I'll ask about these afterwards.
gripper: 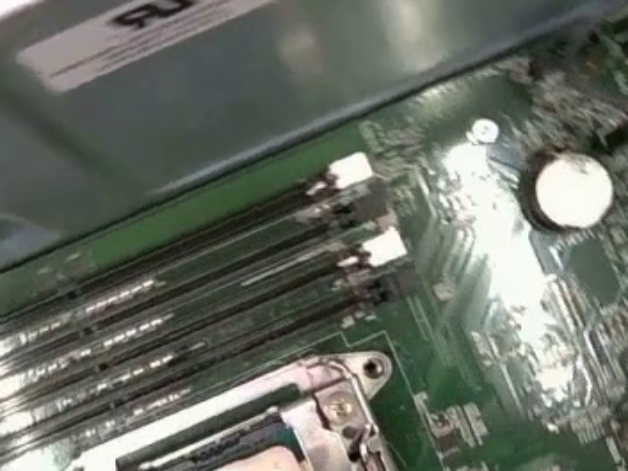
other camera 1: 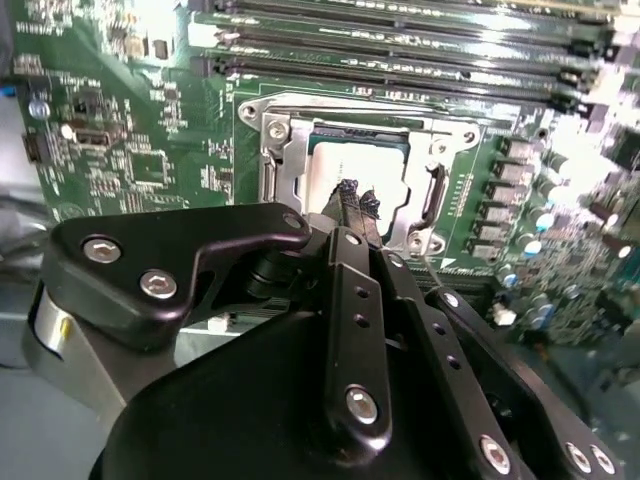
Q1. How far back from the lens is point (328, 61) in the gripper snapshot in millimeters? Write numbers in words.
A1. One hundred thirty-one millimetres.

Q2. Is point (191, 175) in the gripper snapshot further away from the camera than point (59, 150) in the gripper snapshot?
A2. Yes.

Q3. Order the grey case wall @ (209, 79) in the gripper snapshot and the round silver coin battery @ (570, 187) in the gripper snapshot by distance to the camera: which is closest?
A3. The grey case wall.

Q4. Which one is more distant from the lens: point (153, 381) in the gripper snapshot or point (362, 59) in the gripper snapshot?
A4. Point (153, 381) in the gripper snapshot.

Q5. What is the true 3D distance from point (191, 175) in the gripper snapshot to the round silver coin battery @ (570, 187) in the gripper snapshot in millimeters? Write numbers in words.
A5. Ninety-nine millimetres.

